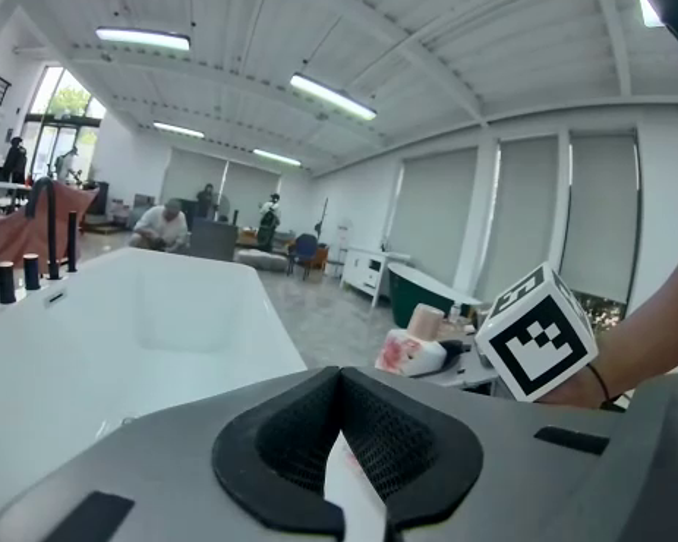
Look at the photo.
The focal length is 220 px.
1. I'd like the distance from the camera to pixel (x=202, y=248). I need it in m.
About 2.00 m.
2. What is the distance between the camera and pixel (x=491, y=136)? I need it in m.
About 2.26 m.
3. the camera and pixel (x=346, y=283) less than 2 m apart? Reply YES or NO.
NO.
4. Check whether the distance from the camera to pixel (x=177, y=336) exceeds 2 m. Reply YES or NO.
NO.
